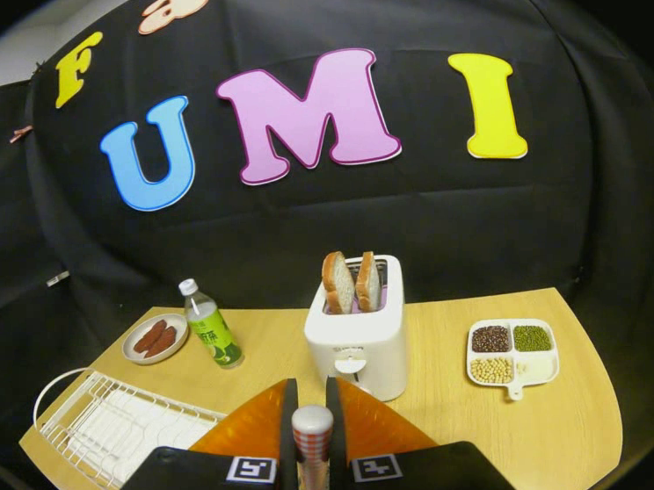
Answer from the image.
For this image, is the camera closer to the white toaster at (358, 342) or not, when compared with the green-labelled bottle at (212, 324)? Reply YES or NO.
YES.
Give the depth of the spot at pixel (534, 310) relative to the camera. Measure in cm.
44.0 cm.
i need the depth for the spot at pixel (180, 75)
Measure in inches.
20.4 in.
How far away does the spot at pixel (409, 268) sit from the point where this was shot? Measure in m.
0.656 m.
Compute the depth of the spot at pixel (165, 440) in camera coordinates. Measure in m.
0.305 m.
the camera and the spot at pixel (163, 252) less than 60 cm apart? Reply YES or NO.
NO.
